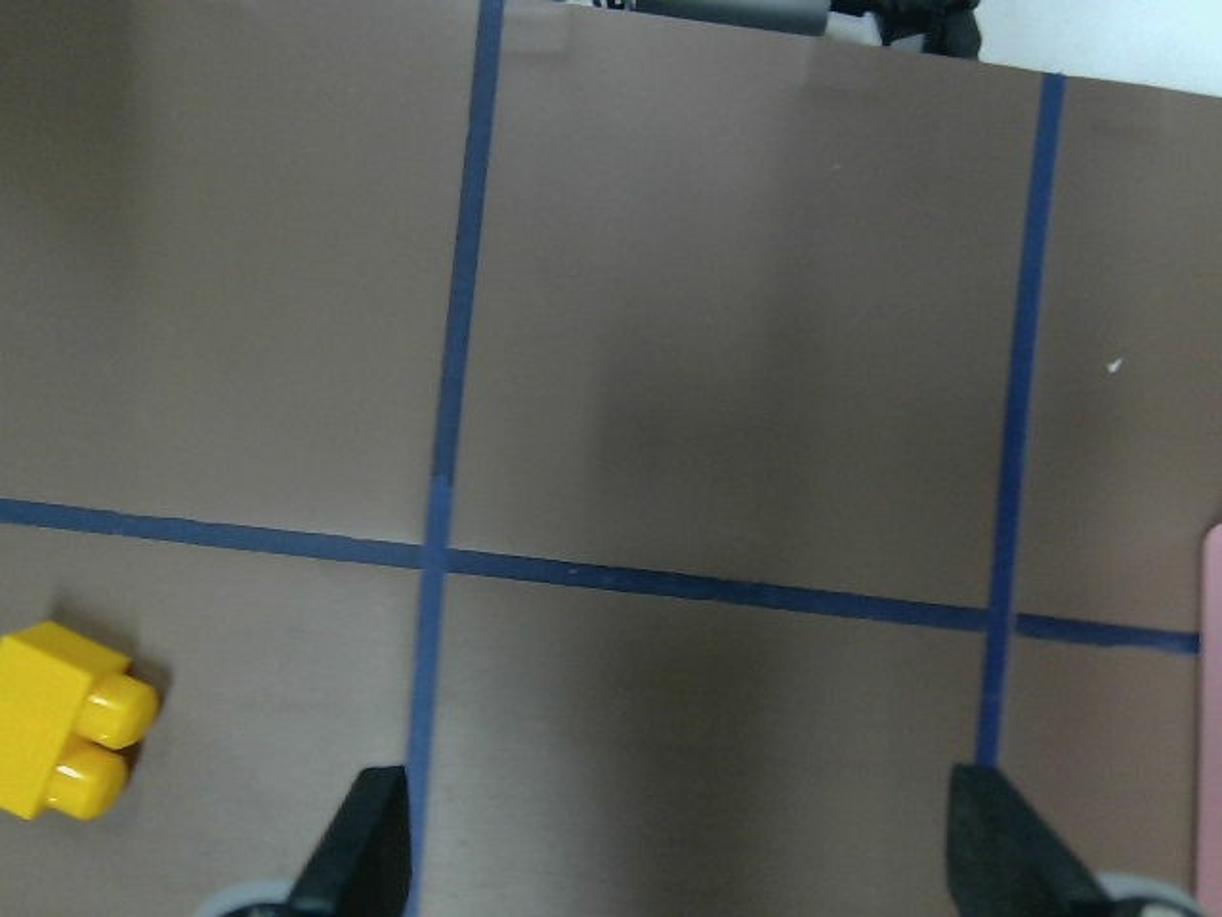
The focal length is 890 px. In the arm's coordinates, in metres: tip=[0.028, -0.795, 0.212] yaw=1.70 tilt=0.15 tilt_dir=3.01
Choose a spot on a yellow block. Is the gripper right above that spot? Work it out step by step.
Yellow block: pixel (67, 717)
Going straight down, the gripper lands at: (630, 616)
Gap right in the image ≈ -0.219 m
Gap up in the image ≈ -0.029 m
Image right, in the arm's axes = (cos(yaw), sin(yaw)) = (cos(1.70), sin(1.70)) = (-0.129, 0.992)
Image up, in the arm's axes = (-sin(yaw), cos(yaw)) = (-0.992, -0.129)
Move = gap right × image right + gap up × image up = -0.219 × (-0.129, 0.992) + (-0.029) × (-0.992, -0.129) = (0.057, -0.214) m
New position = tip + move = (0.028, -0.795) + (0.057, -0.214) = (0.085, -1.009) m
Length of the move = √(0.057² + (-0.214)²) = 0.221 m
Lined up (within 0.02 m)? 0.221 ≥ 0.02, so no
